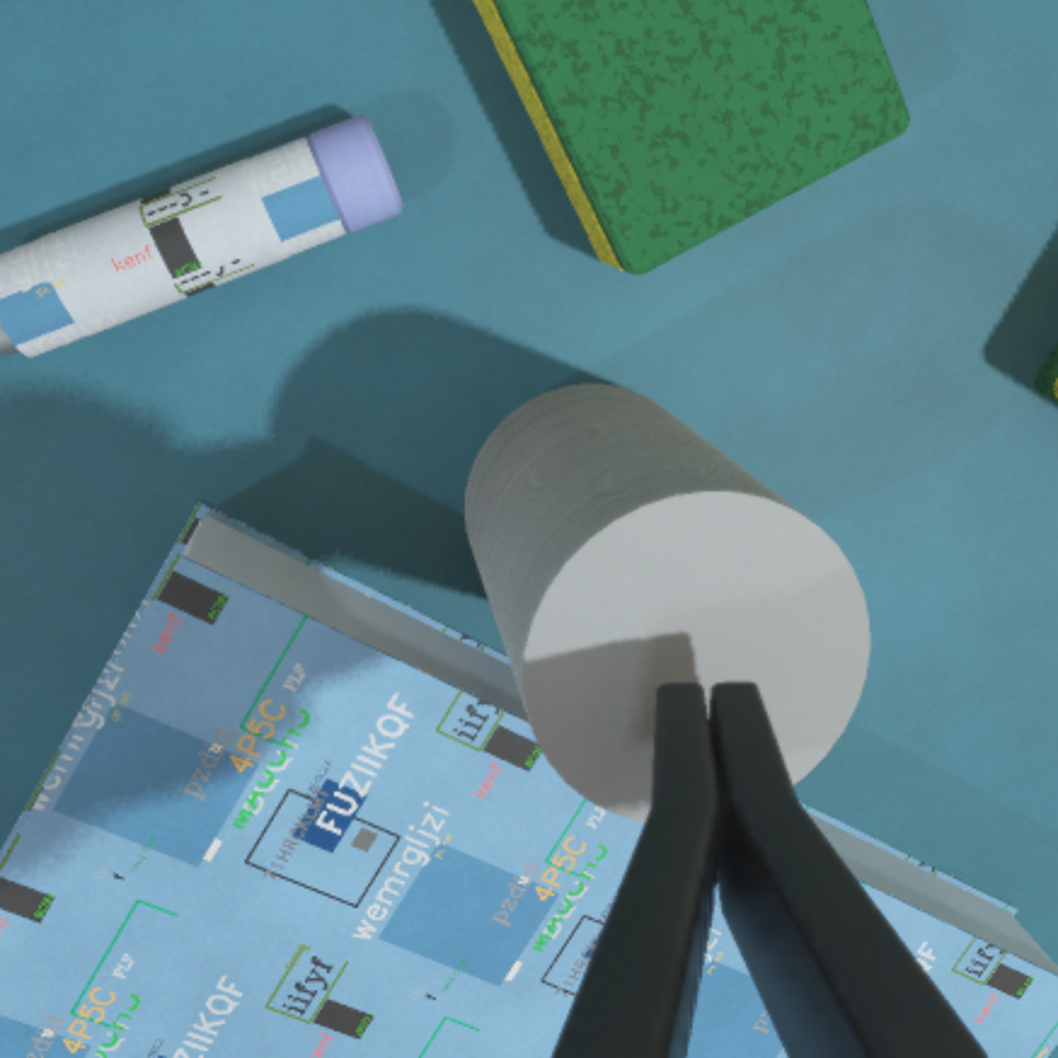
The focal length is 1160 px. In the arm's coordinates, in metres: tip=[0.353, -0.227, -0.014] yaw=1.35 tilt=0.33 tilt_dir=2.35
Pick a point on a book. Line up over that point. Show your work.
Book: at (354, 855)
Going straight down, the gripper lands at: (686, 715)
Offset right in the picture ≈ -0.050 m
Offset up in the picture ≈ -0.047 m
Picture right, in the arm's axes = (cos(yaw), sin(yaw)) = (cos(1.35), sin(1.35)) = (0.219, 0.976)
Picture up, in the arm's axes = (-sin(yaw), cos(yaw)) = (-0.976, 0.219)
Move = offset right * picture right + offset up * picture up = -0.050 * (0.219, 0.976) + (-0.047) * (-0.976, 0.219) = (0.035, -0.059) m
Goal = tip + move = (0.353, -0.227) + (0.035, -0.059) = (0.388, -0.286) m
Distance to move = sqrt(0.035^2 + (-0.059)^2) = 0.069 m
Lined up to begin with (within 0.02 m)? 0.069 >= 0.02, so no
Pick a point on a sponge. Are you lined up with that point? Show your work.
Sponge: at (679, 52)
Going straight down, the gripper lands at: (686, 715)
Offset right in the picture ≈ 0.014 m
Offset up in the picture ≈ 0.095 m
Picture right, in the arm's axes = (cos(yaw), sin(yaw)) = (cos(1.35), sin(1.35)) = (0.219, 0.976)
Picture up, in the arm's axes = (-sin(yaw), cos(yaw)) = (-0.976, 0.219)
Move = offset right * picture right + offset up * picture up = 0.014 * (0.219, 0.976) + 0.095 * (-0.976, 0.219) = (-0.090, 0.034) m
Goal = tip + move = (0.353, -0.227) + (-0.090, 0.034) = (0.263, -0.193) m
Distance to move = sqrt((-0.090)^2 + 0.034^2) = 0.096 m
Lined up (within 0.02 m)? 0.096 >= 0.02, so no
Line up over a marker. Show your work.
Marker: at (134, 260)
Going straight down, the gripper lands at: (686, 715)
Offset right in the picture ≈ -0.079 m
Offset up in the picture ≈ 0.062 m
Picture right, in the arm's axes = (cos(yaw), sin(yaw)) = (cos(1.35), sin(1.35)) = (0.219, 0.976)
Picture up, in the arm's axes = (-sin(yaw), cos(yaw)) = (-0.976, 0.219)
Move = offset right * picture right + offset up * picture up = -0.079 * (0.219, 0.976) + 0.062 * (-0.976, 0.219) = (-0.078, -0.064) m
Goal = tip + move = (0.353, -0.227) + (-0.078, -0.064) = (0.275, -0.291) m
Distance to move = sqrt((-0.078)^2 + (-0.064)^2) = 0.101 m
Lined up to begin with (within 0.02 m)? 0.101 >= 0.02, so no
